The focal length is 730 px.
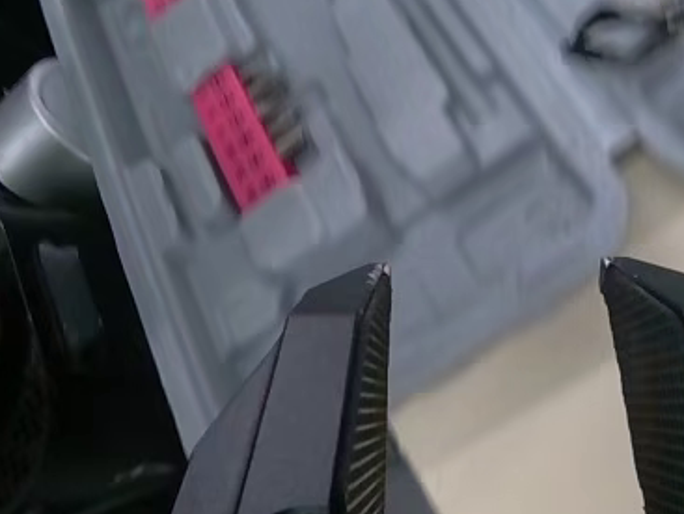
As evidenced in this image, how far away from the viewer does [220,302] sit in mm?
199

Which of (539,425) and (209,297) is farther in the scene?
(209,297)

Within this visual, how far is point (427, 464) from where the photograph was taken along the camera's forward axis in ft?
0.560

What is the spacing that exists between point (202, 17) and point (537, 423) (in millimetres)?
148

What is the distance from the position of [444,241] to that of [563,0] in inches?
2.61

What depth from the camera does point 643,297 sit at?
0.259ft

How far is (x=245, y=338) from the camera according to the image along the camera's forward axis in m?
0.194

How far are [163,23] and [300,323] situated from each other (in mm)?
172

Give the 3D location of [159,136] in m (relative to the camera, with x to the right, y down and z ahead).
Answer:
(-0.054, -0.036, 0.225)

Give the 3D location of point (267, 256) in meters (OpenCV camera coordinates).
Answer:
(-0.018, 0.000, 0.188)

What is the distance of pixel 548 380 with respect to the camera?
0.162m

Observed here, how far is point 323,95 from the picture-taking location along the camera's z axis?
200 millimetres

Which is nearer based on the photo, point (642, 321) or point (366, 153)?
point (642, 321)

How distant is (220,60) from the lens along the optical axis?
0.210m

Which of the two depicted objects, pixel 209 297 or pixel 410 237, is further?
pixel 209 297

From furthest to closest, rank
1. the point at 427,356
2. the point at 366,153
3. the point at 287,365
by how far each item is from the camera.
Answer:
the point at 366,153, the point at 427,356, the point at 287,365

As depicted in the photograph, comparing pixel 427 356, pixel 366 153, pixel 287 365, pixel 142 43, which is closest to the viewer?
pixel 287 365

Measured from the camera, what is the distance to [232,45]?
211 mm

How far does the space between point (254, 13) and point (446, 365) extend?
127mm

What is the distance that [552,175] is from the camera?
0.537 feet

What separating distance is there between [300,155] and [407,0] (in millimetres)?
51

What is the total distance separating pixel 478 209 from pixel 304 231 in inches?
1.72

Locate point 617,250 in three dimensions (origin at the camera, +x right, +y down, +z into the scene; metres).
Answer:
(0.056, -0.001, 0.145)
